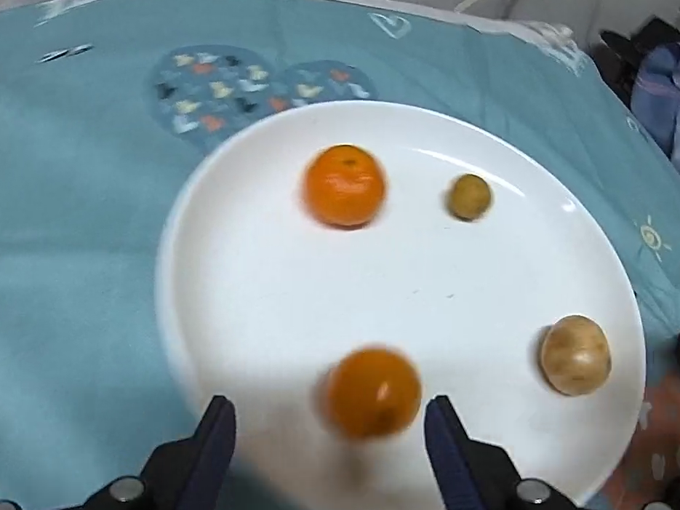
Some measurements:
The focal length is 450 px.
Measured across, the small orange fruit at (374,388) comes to 0.037 m.
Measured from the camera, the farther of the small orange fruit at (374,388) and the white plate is the white plate.
